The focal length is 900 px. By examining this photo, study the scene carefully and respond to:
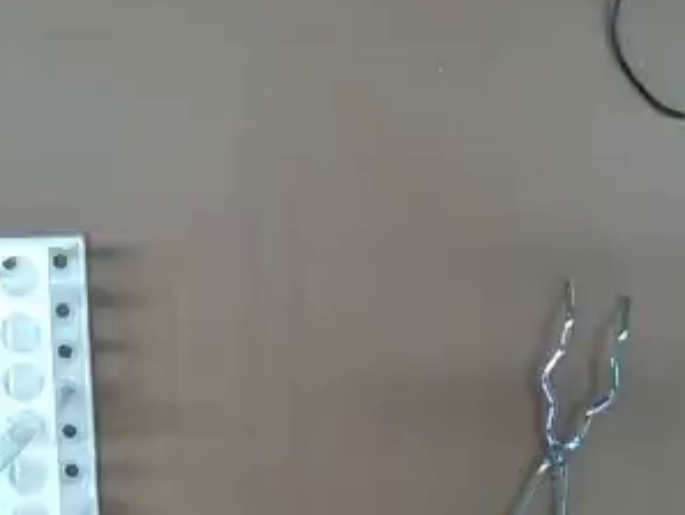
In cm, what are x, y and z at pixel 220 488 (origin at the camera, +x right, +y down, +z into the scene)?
(-8.5, 16.1, 61.0)

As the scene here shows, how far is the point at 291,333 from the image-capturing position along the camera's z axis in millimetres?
605

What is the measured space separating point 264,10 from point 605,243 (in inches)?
10.77

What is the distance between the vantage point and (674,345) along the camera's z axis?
62.0cm

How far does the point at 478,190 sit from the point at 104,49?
262 millimetres

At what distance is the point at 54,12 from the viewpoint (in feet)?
1.904

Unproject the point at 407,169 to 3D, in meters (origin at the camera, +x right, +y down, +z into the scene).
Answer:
(0.042, -0.057, 0.601)

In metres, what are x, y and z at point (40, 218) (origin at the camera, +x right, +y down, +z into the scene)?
(-0.201, -0.026, 0.590)

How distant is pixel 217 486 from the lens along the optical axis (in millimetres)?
610

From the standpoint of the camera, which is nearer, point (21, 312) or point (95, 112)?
point (21, 312)

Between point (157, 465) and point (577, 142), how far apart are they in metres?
0.358

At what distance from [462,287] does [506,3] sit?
187 millimetres

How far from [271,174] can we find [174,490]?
0.746 ft

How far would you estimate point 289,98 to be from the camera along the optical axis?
59.3cm

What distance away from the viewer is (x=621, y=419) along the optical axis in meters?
0.622

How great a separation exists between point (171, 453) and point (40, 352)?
144 millimetres

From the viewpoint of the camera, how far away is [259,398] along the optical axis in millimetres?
607

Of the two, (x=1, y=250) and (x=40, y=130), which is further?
(x=40, y=130)

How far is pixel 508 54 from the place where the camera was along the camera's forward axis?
0.599 m

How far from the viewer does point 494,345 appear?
24.14 inches
